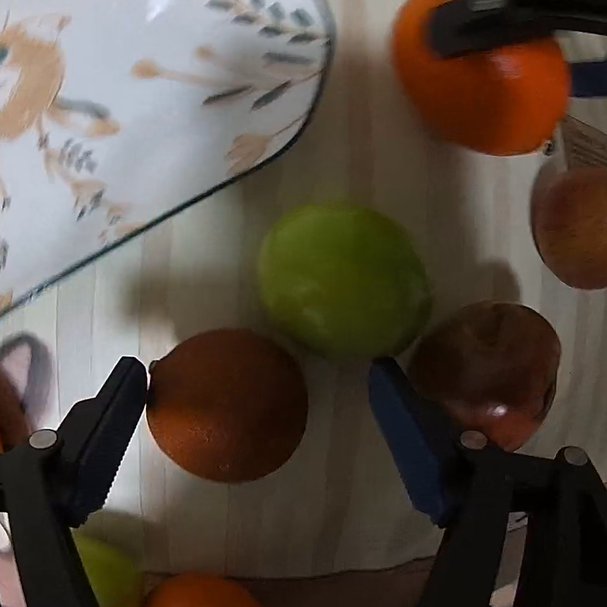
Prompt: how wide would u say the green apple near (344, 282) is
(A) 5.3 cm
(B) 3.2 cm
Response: A

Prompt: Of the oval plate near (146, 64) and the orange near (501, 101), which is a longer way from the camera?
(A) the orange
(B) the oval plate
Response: B

